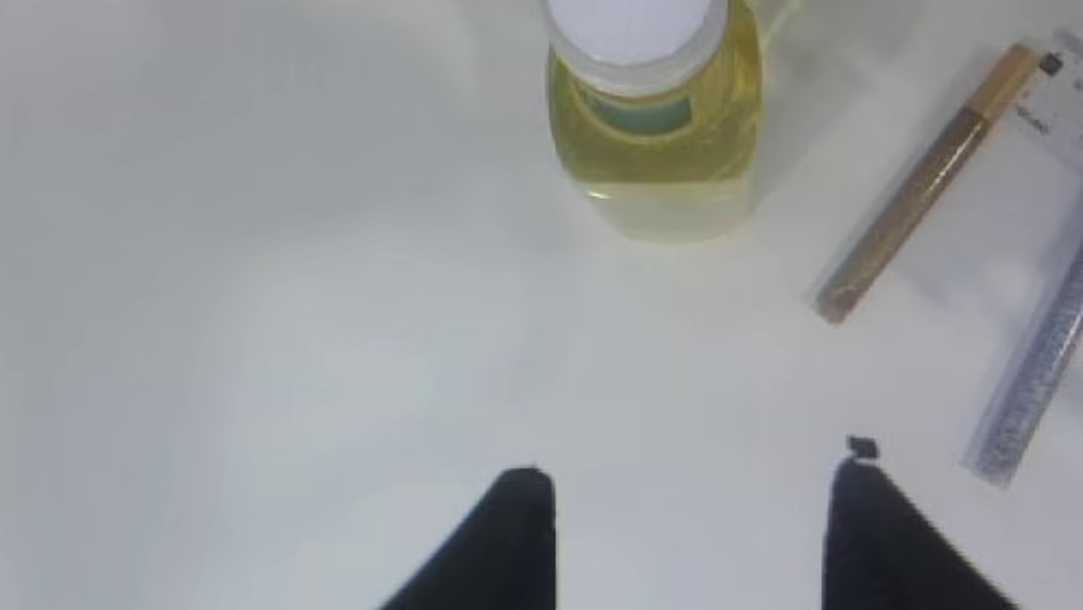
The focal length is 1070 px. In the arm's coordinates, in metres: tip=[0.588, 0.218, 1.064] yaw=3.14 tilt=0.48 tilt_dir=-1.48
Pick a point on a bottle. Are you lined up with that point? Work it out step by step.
Bottle: at (656, 49)
Going straight down, the gripper lands at: (716, 428)
Gap right in the image ≈ -0.010 m
Gap up in the image ≈ 0.088 m
Image right, in the arm's axes = (cos(yaw), sin(yaw)) = (cos(3.14), sin(3.14)) = (-1.000, 0.002)
Image up, in the arm's axes = (-sin(yaw), cos(yaw)) = (-0.002, -1.000)
Move = gap right × image right + gap up × image up = -0.010 × (-1.000, 0.002) + 0.088 × (-0.002, -1.000) = (0.010, -0.088) m
Goal = tip + move = (0.588, 0.218) + (0.010, -0.088) = (0.598, 0.130) m
Distance to move = √(0.010² + (-0.088)²) = 0.089 m
Lined up (within 0.02 m)? 0.089 ≥ 0.02, so no
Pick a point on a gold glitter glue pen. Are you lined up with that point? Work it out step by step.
Gold glitter glue pen: at (966, 131)
Going straight down, the gripper lands at: (716, 428)
Gap right in the image ≈ 0.097 m
Gap up in the image ≈ 0.114 m
Image right, in the arm's axes = (cos(yaw), sin(yaw)) = (cos(3.14), sin(3.14)) = (-1.000, 0.002)
Image up, in the arm's axes = (-sin(yaw), cos(yaw)) = (-0.002, -1.000)
Move = gap right × image right + gap up × image up = 0.097 × (-1.000, 0.002) + 0.114 × (-0.002, -1.000) = (-0.097, -0.114) m
Goal = tip + move = (0.588, 0.218) + (-0.097, -0.114) = (0.491, 0.104) m
Distance to move = √((-0.097)² + (-0.114)²) = 0.150 m
Lined up (within 0.02 m)? 0.150 ≥ 0.02, so no
